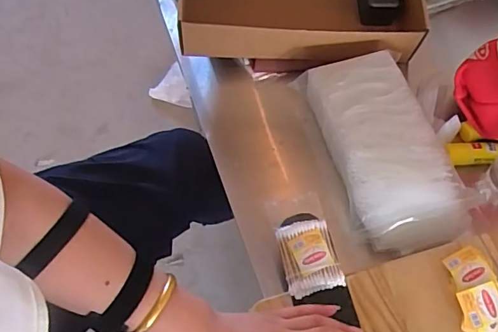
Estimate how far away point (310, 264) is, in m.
0.514
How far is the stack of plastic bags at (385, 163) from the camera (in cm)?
61.2
